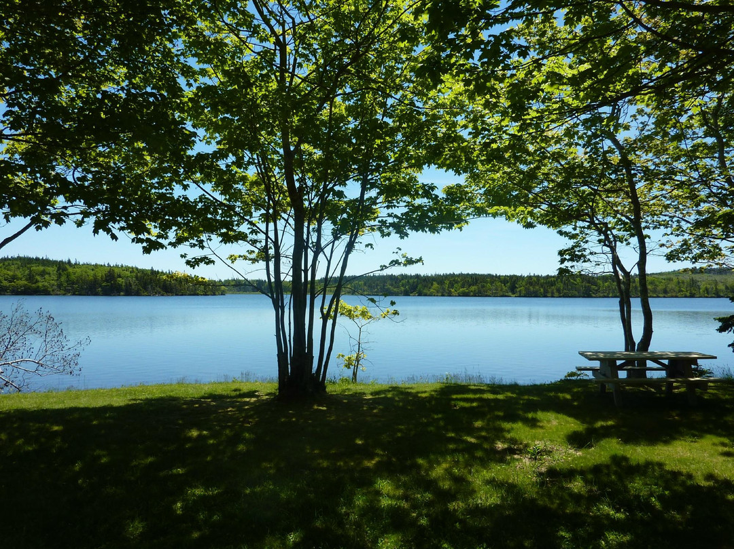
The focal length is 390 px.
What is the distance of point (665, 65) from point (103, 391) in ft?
52.3

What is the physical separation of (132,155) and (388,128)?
19.1ft

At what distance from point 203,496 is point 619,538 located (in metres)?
4.42

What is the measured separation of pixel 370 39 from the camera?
8023mm

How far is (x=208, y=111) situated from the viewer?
8.82 meters

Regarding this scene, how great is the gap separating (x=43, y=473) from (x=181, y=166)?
231 inches

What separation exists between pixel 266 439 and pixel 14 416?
5.26 meters

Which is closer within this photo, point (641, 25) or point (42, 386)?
point (641, 25)

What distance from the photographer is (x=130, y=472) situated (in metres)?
5.07

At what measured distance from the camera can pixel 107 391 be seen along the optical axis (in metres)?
11.8

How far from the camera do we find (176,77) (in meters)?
8.12

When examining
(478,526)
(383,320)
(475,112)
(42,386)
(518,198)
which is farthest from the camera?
(383,320)

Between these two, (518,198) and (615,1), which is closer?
(615,1)

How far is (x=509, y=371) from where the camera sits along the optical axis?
70.7 ft

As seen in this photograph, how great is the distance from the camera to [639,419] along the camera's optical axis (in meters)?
7.12

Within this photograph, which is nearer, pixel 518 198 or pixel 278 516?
pixel 278 516

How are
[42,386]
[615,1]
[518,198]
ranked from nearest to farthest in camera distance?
[615,1], [518,198], [42,386]

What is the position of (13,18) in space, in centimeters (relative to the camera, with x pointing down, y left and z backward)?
(-439, 606, -666)

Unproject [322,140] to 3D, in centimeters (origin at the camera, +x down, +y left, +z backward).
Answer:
(-284, 94, -820)

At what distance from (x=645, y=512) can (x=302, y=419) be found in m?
5.38

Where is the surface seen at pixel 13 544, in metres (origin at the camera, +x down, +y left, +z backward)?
(2.55, 3.34, -3.67)

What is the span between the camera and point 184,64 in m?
8.48

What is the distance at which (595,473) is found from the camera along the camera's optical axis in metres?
4.94
